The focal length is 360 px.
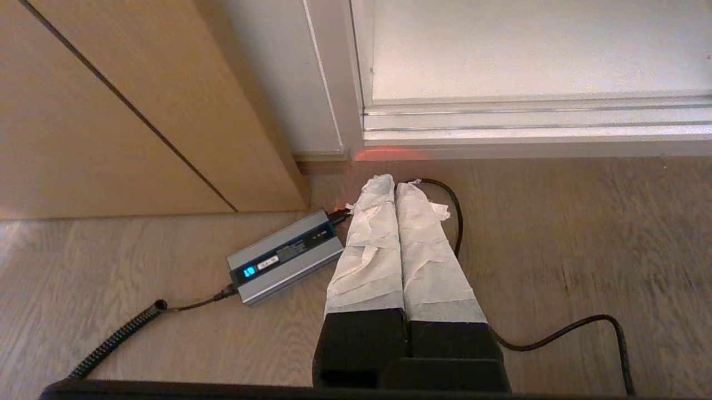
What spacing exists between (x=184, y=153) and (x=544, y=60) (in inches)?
30.94

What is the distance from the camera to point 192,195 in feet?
2.385

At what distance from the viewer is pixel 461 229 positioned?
2.496 feet

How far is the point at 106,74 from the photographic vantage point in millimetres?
430

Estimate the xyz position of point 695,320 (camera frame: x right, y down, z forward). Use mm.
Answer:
(614, 210, 649)

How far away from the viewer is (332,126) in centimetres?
73.3

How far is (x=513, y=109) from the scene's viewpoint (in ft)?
2.579

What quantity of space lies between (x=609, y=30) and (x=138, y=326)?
1.226m

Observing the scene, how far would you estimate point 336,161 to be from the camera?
0.835 meters

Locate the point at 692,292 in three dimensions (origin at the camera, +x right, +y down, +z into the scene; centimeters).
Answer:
(62.8, 16.3, 66.8)

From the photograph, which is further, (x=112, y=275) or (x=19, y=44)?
(x=112, y=275)

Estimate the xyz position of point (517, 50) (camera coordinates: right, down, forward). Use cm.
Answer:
(37.8, -36.3, 83.9)

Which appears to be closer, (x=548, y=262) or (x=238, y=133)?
(x=238, y=133)

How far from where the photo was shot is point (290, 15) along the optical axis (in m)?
0.501

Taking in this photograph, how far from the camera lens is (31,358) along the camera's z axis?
2.458 feet

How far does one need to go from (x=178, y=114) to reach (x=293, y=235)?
0.329 metres

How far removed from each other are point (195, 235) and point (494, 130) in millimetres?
701

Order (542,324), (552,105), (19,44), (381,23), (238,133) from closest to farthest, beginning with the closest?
(19,44), (238,133), (542,324), (552,105), (381,23)

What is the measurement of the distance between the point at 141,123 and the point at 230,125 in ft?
0.414

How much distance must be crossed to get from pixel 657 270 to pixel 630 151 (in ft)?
0.854

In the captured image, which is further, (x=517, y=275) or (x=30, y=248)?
(x=30, y=248)

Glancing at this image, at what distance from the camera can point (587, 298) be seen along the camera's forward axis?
681 millimetres

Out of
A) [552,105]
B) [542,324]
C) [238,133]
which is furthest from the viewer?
[552,105]
